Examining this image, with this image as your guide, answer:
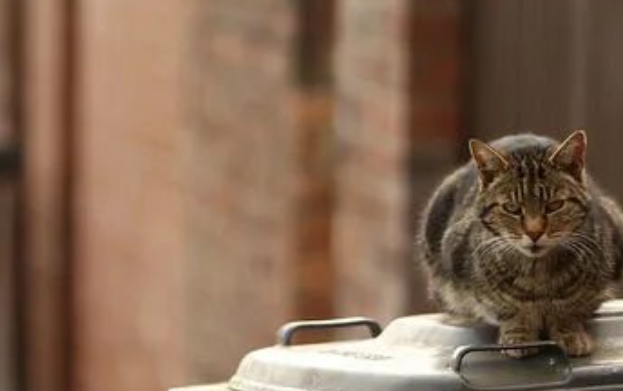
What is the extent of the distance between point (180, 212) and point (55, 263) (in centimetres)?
190

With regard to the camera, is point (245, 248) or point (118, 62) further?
point (118, 62)

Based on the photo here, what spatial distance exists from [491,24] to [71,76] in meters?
4.35

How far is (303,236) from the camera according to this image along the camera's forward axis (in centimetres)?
811

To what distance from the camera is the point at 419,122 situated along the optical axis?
727 cm

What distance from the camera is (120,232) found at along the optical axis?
1037 centimetres

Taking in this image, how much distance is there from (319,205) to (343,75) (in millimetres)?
436

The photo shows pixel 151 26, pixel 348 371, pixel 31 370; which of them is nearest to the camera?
pixel 348 371

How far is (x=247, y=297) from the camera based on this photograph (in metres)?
8.50

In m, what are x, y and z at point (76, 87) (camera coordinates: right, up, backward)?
(-0.92, 0.42, -11.19)

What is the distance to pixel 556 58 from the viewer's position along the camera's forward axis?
263 inches

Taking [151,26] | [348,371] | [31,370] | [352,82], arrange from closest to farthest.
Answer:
[348,371]
[352,82]
[151,26]
[31,370]

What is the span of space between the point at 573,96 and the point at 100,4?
432cm

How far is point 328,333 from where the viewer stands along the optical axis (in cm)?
807

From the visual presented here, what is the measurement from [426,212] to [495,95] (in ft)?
8.18

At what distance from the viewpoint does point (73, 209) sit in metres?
11.2

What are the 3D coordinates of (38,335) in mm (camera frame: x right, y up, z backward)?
(-1095, -564, -11469)

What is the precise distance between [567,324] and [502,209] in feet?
0.65

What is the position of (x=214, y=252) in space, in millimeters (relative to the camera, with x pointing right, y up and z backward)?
(-301, -177, -8895)

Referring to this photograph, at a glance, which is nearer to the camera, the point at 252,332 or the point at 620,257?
the point at 620,257

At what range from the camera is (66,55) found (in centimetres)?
1129

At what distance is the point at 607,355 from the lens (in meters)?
4.23

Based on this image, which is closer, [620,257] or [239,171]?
[620,257]
